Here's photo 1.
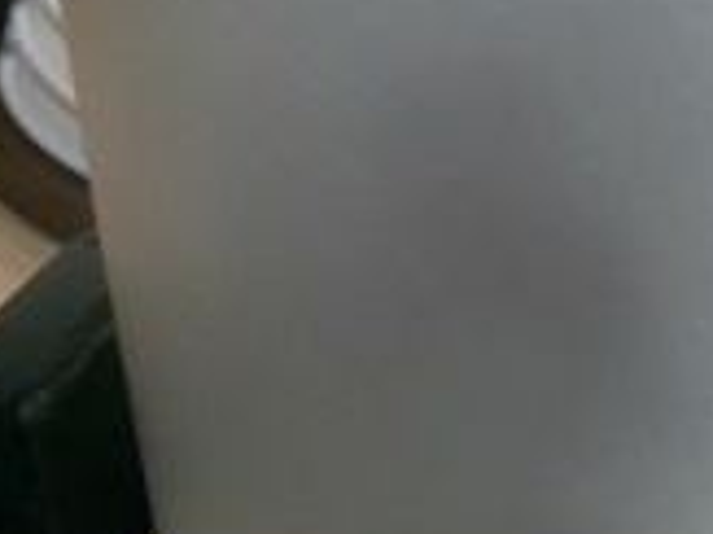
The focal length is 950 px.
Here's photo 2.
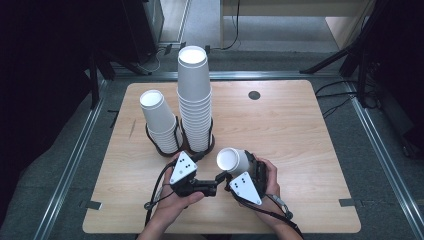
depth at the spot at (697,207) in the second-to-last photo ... 4.6 cm
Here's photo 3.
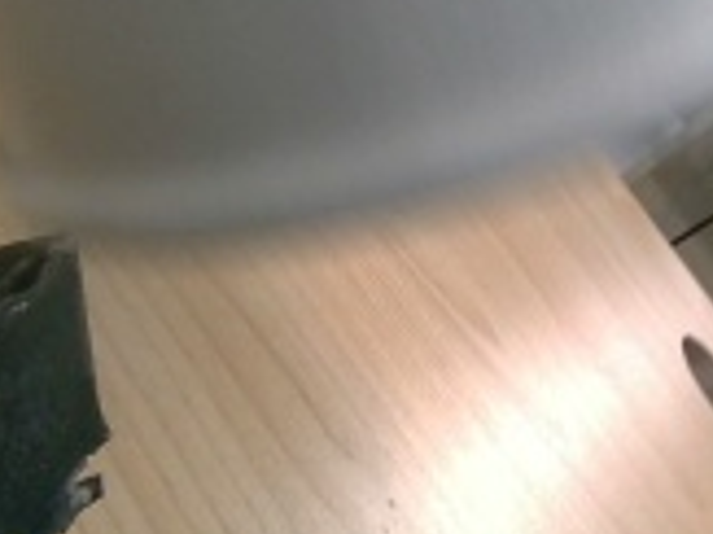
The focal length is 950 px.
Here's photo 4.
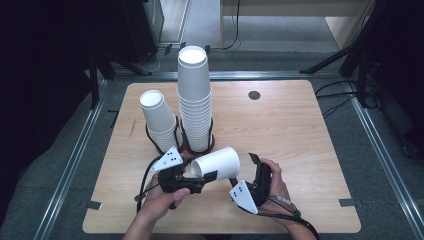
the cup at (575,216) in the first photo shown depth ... 4.7 cm
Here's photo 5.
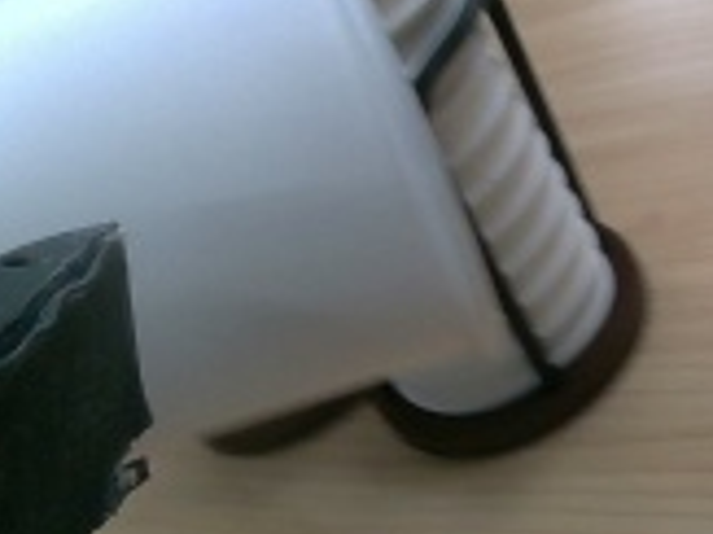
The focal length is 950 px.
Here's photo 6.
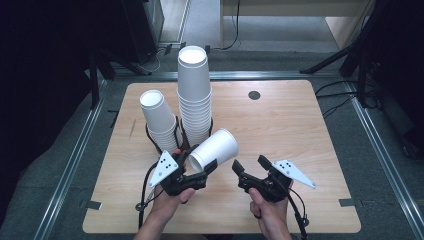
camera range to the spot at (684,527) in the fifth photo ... 25.2 cm
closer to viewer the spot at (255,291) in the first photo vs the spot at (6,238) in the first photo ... the spot at (255,291) in the first photo
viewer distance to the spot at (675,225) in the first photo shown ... 4.6 cm
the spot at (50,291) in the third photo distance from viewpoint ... 8.3 cm
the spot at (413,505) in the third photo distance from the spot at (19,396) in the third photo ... 15.5 cm
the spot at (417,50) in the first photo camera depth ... 4.6 cm
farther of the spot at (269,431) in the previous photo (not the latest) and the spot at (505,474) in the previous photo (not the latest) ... the spot at (269,431) in the previous photo (not the latest)
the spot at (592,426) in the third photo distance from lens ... 31.2 cm
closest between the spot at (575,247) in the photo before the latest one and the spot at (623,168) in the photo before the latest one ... the spot at (575,247) in the photo before the latest one
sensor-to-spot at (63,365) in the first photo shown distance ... 7.1 cm
